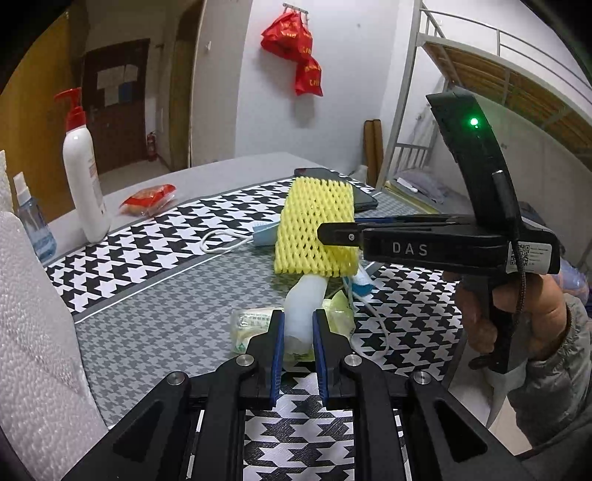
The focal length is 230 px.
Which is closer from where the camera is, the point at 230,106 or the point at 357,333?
the point at 357,333

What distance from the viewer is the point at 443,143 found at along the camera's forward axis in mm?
1594

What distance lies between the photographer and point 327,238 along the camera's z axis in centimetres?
17.3

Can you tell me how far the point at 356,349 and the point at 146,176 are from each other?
2.997 m

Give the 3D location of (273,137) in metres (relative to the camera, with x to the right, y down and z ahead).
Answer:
(-0.154, -0.774, 1.316)

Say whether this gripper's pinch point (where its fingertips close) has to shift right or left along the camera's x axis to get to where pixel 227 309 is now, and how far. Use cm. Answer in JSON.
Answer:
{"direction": "left", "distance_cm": 5.6}

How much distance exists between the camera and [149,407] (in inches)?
1.93

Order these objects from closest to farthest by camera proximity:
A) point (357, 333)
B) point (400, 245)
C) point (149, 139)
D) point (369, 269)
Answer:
point (400, 245)
point (357, 333)
point (369, 269)
point (149, 139)

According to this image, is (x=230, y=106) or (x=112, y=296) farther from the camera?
(x=230, y=106)

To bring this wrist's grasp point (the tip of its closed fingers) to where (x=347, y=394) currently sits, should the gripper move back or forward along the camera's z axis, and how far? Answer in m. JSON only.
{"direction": "back", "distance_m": 0.065}

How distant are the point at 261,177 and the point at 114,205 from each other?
266 millimetres

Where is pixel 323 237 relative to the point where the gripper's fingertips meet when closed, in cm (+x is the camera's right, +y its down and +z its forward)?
(2.0, -5.0, 4.6)

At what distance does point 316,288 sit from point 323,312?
34 mm

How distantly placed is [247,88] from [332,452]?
4.647 feet

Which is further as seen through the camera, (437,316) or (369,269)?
(369,269)

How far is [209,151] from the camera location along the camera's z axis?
4.736 feet

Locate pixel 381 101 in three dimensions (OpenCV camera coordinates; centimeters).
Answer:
(84.6, -157.8, 179.2)

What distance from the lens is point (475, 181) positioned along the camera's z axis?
87 millimetres

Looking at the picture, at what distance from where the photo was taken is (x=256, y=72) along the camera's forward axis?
95.3 centimetres

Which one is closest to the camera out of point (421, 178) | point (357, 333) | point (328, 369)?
point (328, 369)

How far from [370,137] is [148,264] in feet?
7.445

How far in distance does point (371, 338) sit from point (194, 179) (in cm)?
37.3

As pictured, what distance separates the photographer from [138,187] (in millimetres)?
326

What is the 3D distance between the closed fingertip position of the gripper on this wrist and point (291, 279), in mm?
80

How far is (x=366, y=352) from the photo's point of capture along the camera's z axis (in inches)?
6.21

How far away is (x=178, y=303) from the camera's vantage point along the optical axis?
0.553ft

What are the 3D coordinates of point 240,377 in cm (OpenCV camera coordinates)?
(-2.0, 4.2, 7.0)
